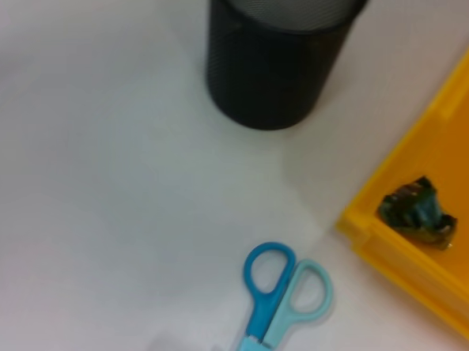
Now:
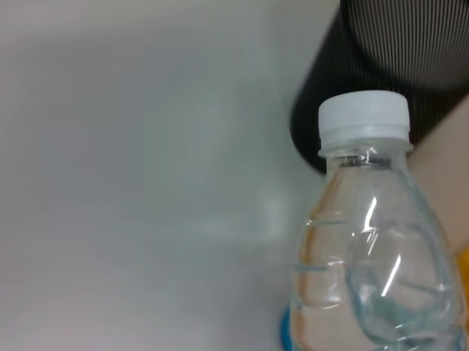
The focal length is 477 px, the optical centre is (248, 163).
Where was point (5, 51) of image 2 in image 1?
out of view
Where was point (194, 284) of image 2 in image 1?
[157, 261]
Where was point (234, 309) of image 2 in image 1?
[199, 273]
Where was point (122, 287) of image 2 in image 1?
[90, 280]
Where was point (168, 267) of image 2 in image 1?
[129, 251]
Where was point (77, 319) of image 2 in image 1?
[54, 320]
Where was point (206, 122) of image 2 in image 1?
[132, 105]
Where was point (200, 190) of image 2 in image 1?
[142, 172]
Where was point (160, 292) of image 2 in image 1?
[127, 276]
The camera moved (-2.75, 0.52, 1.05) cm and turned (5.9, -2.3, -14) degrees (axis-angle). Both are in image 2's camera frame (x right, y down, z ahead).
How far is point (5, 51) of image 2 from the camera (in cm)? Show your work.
Same point in image 1: out of view, so can't triangulate
Estimated depth ~ 29.5 cm
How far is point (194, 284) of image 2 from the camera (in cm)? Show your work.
Same point in image 1: (157, 261)
Lens distortion: small
Without the rotation = (157, 261) rotated by (-5.9, 2.3, 14) degrees = (147, 289)
Disparity in x = 147 - 194 = -47 px
Pixels from centre = 147 - 248 = -101 px
Depth = (focal length * move right - pixels from centre * move ahead) / disparity = (477 * (-2.75) - (-101) * 1.05) / (-47) = (-1311.75 - (-106.05)) / (-47) = -1205.7 / (-47) = 25.7 cm
